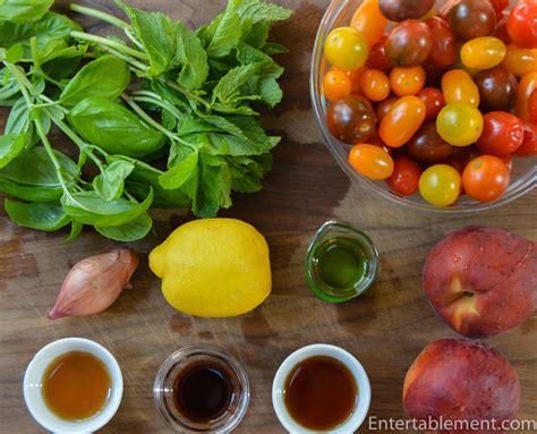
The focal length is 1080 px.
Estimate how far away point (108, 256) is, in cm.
74.0
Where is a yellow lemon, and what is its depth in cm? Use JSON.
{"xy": [213, 267], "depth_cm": 70.7}
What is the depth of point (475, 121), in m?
0.674
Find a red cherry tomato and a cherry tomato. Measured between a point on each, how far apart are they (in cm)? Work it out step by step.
Red cherry tomato: at (501, 134), depth ≈ 68.0 cm
Cherry tomato: at (402, 121), depth ≈ 68.4 cm
Offset across the image ≈ 6.2 cm
Depth offset = 68.4 − 68.0 = 0.4 cm
Total distance = √(offset across the image² + depth offset²) = √(6.2² + 0.4²) = 6.2 cm
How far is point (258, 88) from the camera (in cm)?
72.2
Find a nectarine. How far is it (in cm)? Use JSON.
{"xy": [482, 280], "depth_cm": 70.5}
